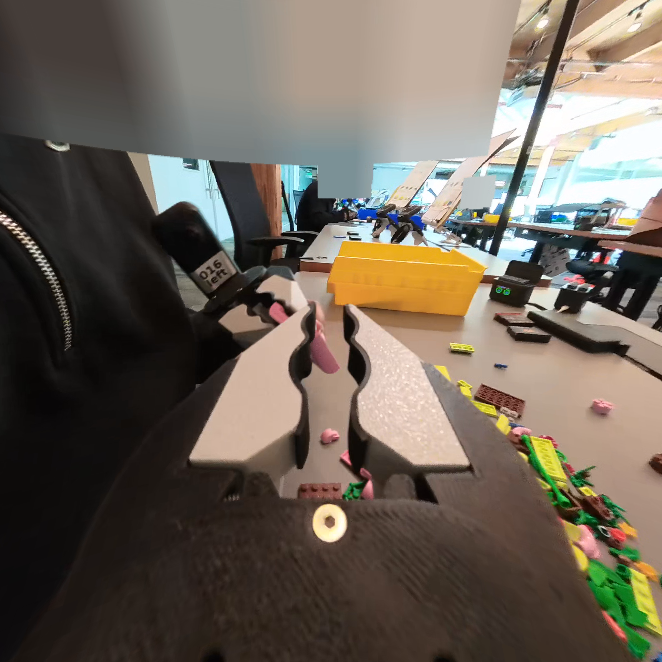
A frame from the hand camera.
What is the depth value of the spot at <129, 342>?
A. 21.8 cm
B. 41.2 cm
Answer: A. 21.8 cm
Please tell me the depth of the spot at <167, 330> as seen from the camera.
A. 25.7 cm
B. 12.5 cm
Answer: A. 25.7 cm
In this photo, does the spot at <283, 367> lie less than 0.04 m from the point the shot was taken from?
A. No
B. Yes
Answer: A. No
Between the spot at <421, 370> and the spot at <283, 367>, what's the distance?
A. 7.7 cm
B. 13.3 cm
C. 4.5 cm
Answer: C. 4.5 cm
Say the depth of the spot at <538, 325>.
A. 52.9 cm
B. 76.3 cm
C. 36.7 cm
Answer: A. 52.9 cm
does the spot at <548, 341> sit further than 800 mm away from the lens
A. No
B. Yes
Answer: A. No
